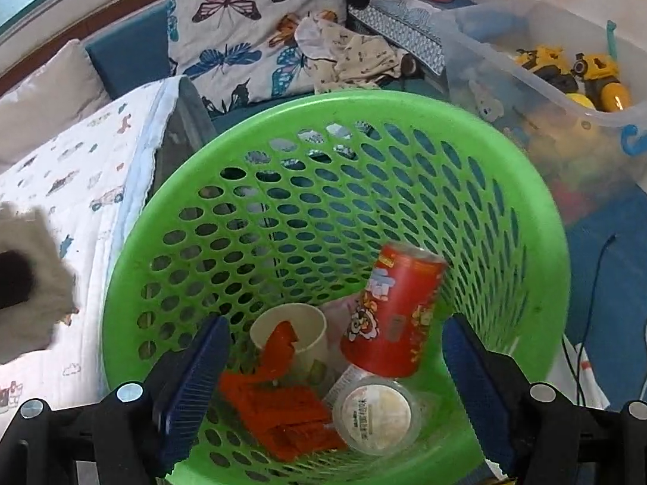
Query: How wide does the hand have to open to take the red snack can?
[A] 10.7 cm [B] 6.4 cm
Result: B
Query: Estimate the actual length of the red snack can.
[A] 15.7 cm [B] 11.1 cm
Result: B
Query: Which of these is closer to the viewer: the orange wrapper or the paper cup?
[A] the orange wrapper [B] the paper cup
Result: A
